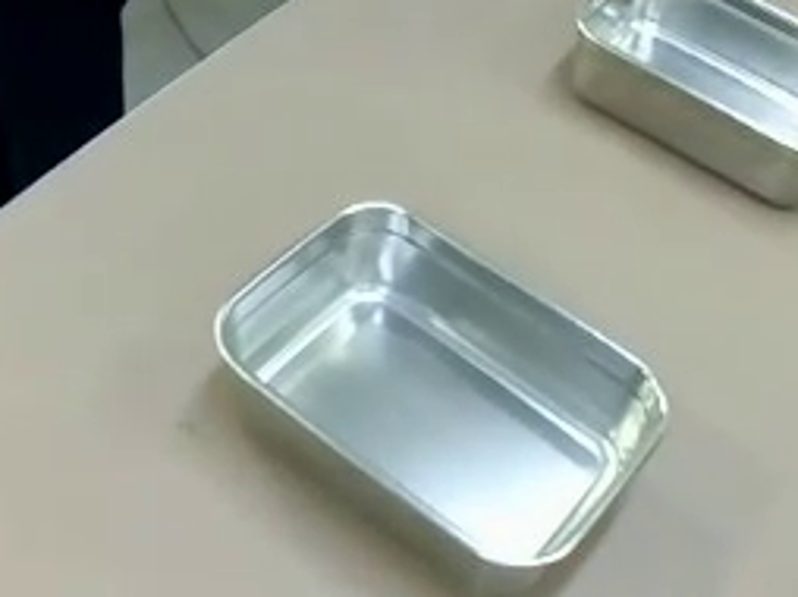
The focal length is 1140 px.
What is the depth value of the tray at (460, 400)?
Approximately 548 mm.
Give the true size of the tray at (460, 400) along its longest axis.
About 187 mm, I think.
